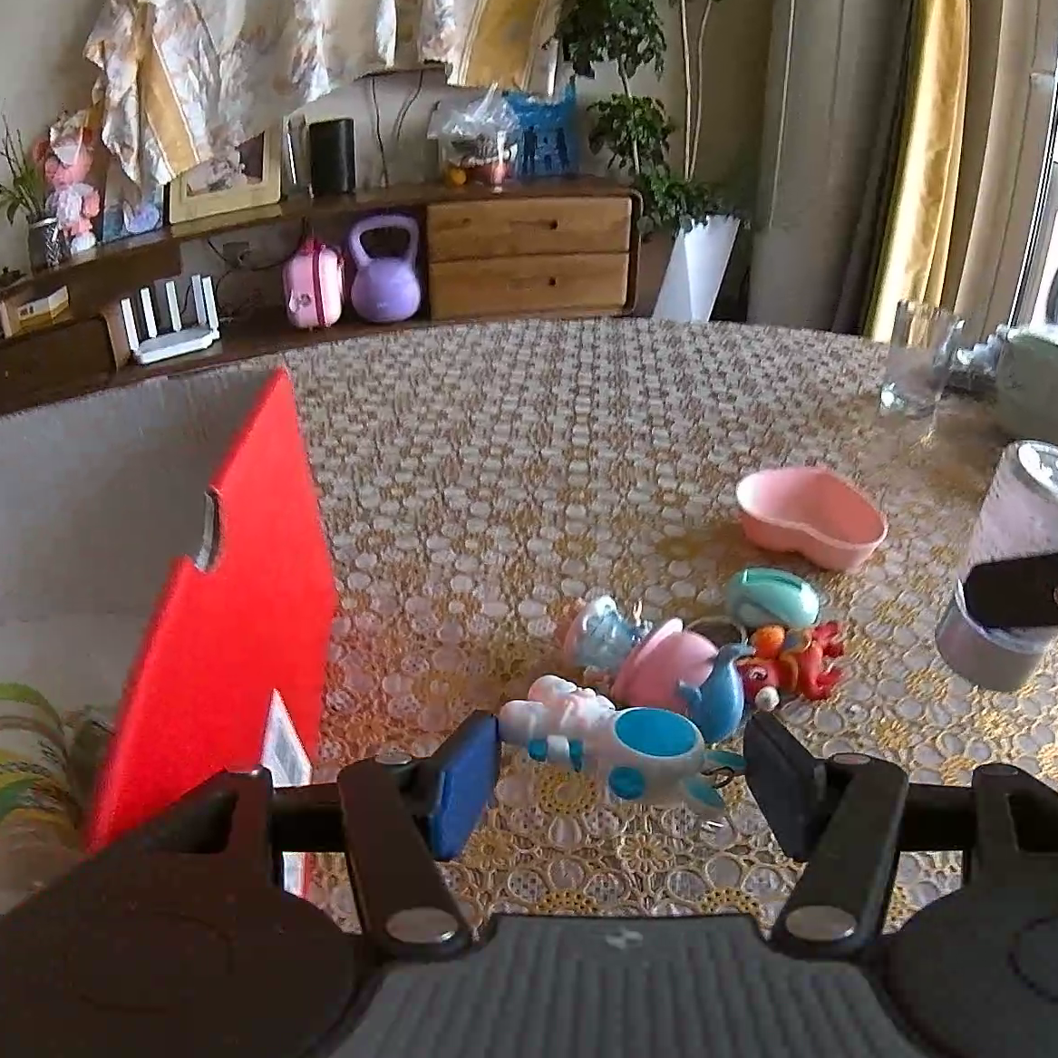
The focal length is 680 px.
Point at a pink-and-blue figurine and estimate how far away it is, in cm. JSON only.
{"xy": [657, 658], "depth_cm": 22.4}
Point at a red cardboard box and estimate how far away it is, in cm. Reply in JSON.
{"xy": [222, 613], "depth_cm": 14.5}
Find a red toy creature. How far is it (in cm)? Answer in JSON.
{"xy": [798, 663], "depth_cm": 24.8}
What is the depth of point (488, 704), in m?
0.239
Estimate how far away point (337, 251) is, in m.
1.415
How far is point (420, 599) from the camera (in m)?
0.282
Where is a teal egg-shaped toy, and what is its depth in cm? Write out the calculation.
Position in the image: (771, 595)
Edge pixels: (724, 597), (821, 601)
Apparent size = sqrt((821 - 724)**2 + (601 - 597)**2) = 97 px
Actual size ~ 4.0 cm
Depth = focal length * actual size / apparent size = 680 * 4.0 / 97 = 28.0 cm
